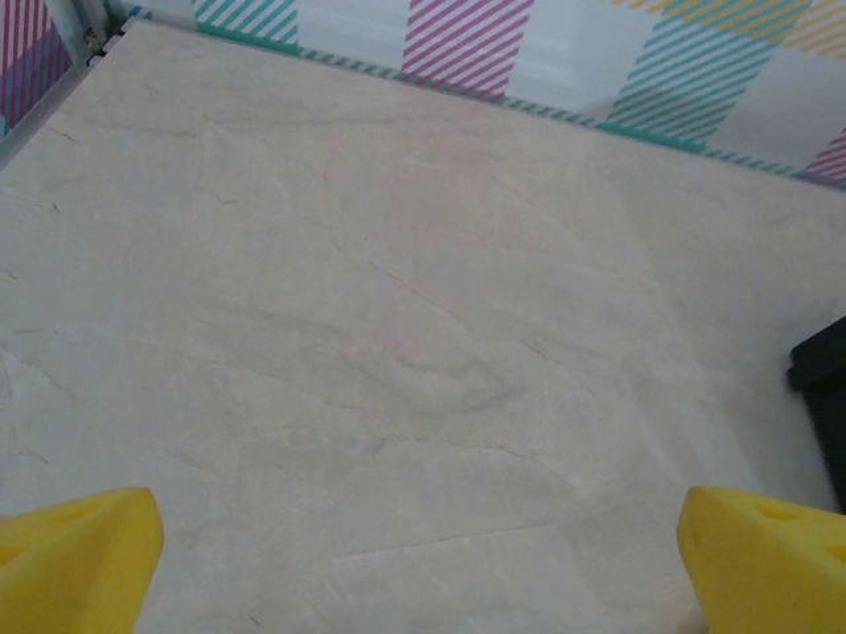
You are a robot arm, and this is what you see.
<question>For alignment with the black bin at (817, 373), would you move the gripper left or right?</question>
<answer>Right!</answer>
